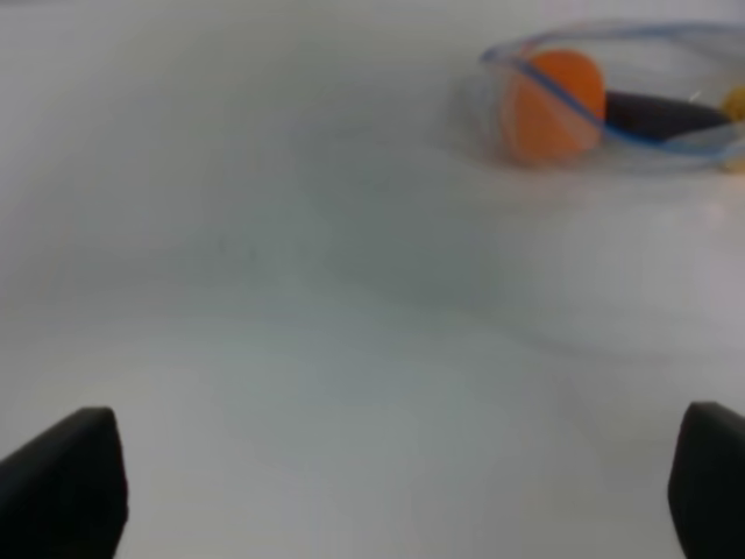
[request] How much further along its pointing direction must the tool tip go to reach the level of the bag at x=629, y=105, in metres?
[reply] The bag at x=629, y=105 is 0.407 metres ahead.
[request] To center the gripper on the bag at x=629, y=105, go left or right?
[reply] Right for the bag at x=629, y=105.
